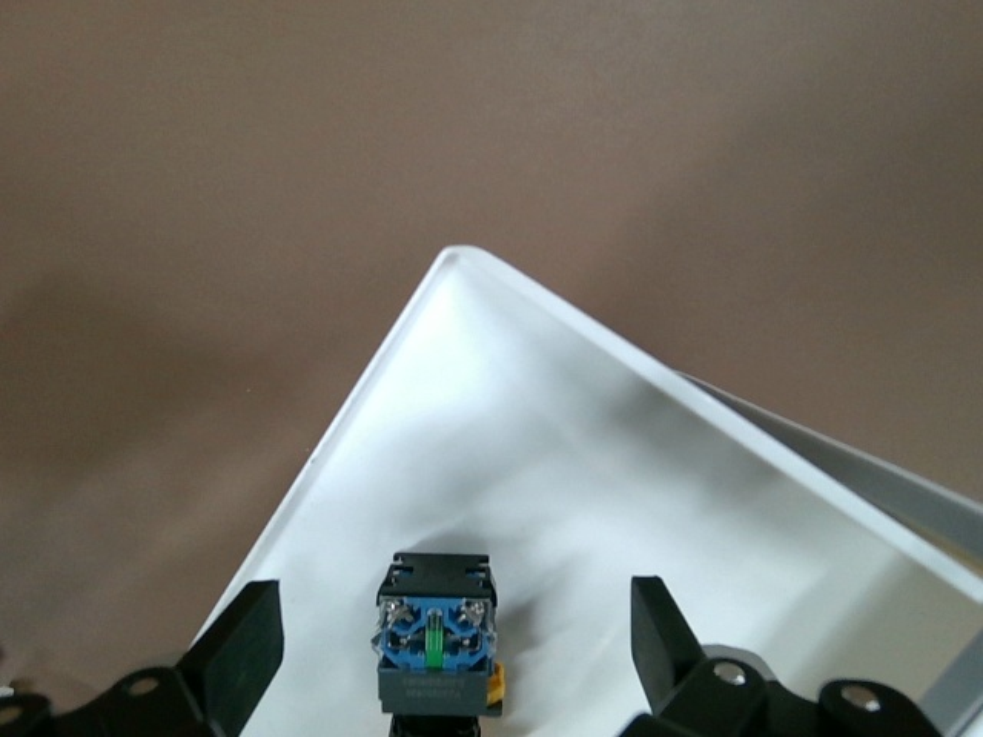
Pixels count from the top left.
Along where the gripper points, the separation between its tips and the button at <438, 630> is 0.8 cm.
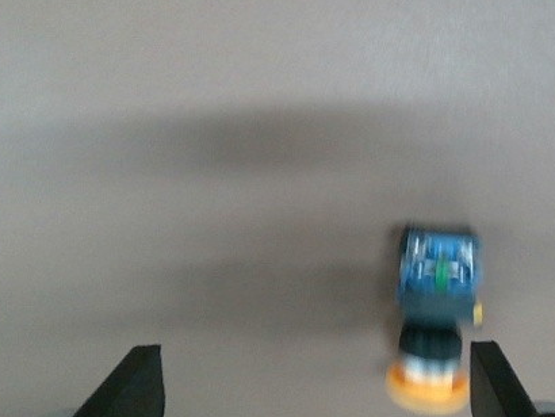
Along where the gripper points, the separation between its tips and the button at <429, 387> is 6.1 cm.
